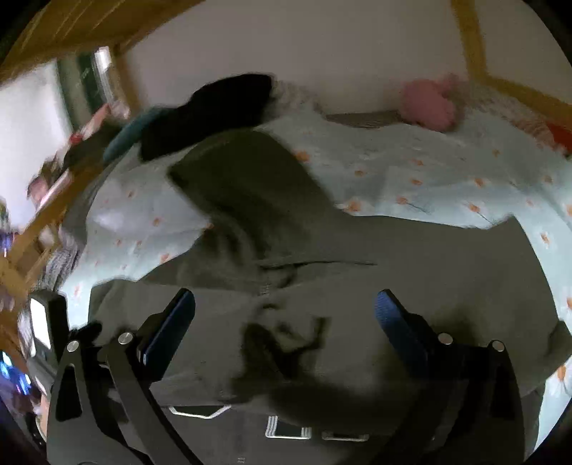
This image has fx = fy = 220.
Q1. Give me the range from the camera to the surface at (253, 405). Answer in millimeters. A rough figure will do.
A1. Roughly 154 millimeters from the viewpoint.

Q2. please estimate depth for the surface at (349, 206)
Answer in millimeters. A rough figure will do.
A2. Around 362 millimeters.

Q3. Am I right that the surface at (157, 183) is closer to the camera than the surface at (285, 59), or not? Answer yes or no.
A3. yes

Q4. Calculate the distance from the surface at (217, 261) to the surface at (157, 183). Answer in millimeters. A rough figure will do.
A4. About 320 millimeters, straight-line.

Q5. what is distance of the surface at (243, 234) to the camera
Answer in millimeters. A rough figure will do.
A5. 326 millimeters.

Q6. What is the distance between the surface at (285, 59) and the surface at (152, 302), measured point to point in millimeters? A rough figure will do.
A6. Best guess: 1059 millimeters.

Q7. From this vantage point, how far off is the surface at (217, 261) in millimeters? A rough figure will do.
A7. The camera is 315 millimeters from the surface at (217, 261).

